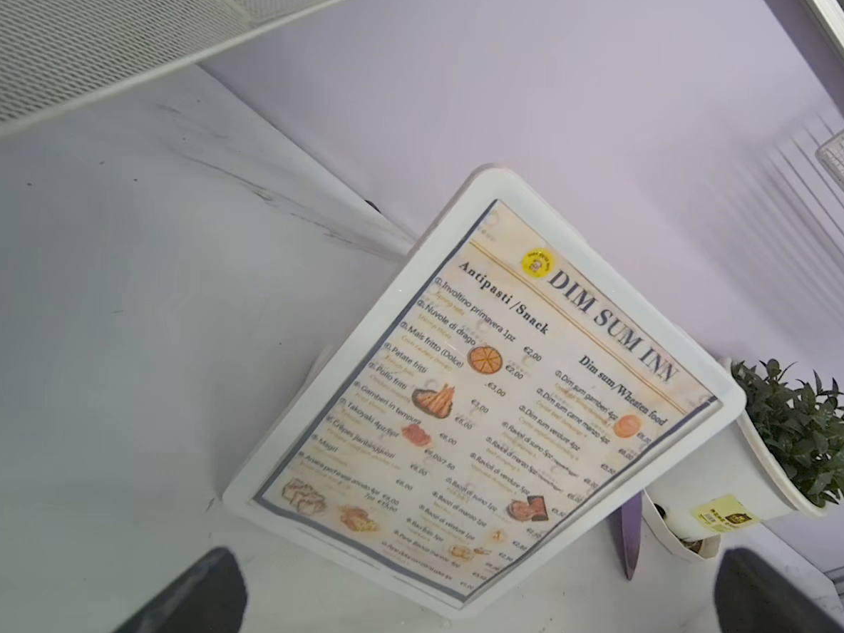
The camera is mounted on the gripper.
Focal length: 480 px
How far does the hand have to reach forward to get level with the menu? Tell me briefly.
Still 12.0 centimeters.
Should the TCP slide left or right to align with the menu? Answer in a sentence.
That's right.
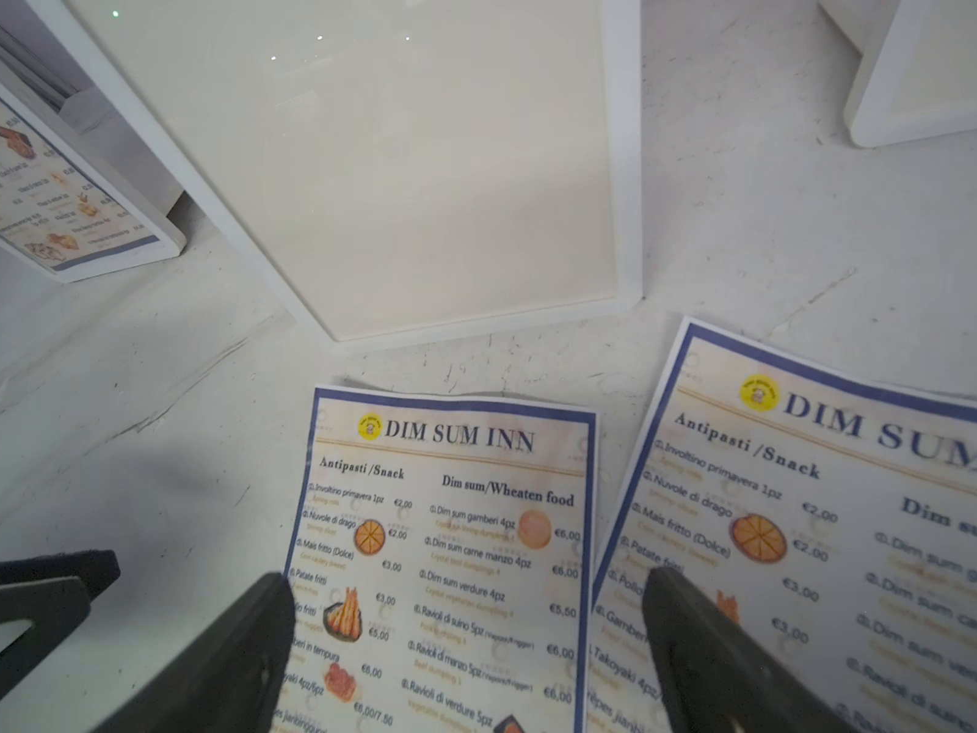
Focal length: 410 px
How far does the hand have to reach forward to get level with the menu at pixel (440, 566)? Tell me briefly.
Still 5.9 centimeters.
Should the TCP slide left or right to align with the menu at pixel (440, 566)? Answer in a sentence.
That's left.
